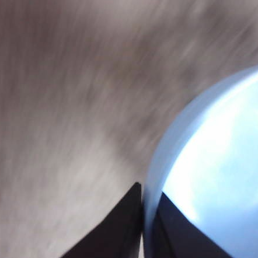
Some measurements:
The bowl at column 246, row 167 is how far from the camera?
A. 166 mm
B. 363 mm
A

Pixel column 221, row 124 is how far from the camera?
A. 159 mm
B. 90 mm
A

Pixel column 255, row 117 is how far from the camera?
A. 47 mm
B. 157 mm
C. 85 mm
B

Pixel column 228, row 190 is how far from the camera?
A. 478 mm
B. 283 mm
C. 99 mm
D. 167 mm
D

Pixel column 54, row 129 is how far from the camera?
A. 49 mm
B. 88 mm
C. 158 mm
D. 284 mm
C

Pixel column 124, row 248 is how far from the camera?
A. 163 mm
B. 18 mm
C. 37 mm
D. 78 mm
D

